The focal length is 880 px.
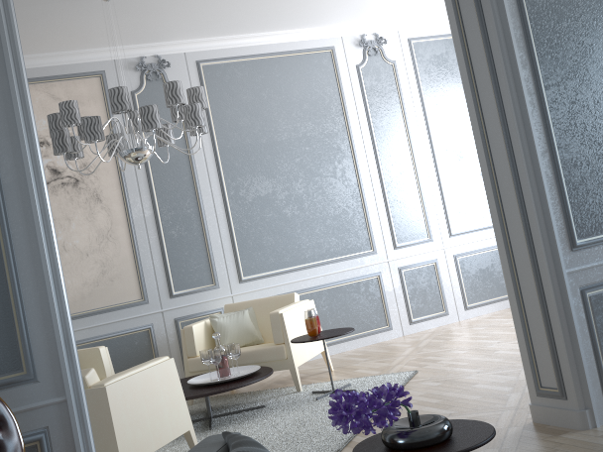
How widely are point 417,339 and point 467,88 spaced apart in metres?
3.61

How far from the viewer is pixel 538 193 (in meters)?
3.81

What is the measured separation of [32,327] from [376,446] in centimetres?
117

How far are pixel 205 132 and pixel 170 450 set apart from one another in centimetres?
198

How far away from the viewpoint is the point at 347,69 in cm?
768

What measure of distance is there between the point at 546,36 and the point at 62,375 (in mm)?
2511

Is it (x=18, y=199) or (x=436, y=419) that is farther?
(x=18, y=199)

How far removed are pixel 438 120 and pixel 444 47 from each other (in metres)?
0.71

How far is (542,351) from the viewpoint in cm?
394

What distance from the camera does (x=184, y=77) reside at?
7032mm

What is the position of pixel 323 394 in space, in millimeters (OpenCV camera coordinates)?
(139, 1067, 5665)

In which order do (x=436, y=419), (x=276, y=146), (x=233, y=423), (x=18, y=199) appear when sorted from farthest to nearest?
1. (x=276, y=146)
2. (x=233, y=423)
3. (x=18, y=199)
4. (x=436, y=419)

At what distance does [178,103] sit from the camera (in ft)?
16.7

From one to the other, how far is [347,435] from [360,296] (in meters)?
3.13

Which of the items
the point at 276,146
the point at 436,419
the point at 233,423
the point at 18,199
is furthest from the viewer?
the point at 276,146

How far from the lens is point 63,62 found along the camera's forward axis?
662 cm

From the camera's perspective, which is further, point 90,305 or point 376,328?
point 376,328

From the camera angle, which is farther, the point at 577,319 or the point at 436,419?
the point at 577,319

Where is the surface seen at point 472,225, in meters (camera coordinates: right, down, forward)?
(1.55, -0.01, 8.08)

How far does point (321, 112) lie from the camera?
24.7ft

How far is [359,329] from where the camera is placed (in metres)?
7.49

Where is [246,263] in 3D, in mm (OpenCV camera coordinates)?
(-446, 299, 7113)

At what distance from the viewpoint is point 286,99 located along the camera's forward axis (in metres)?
7.40
